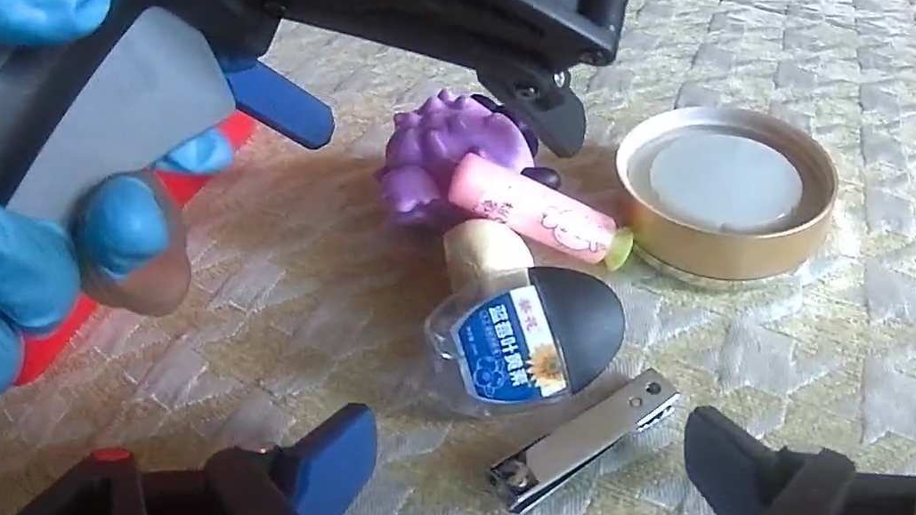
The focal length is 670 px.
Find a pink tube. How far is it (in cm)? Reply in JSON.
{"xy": [490, 190], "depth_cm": 19.4}
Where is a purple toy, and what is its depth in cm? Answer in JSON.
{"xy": [450, 126], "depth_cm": 20.8}
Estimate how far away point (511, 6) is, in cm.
11.9
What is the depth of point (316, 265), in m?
0.23
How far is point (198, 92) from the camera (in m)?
0.13
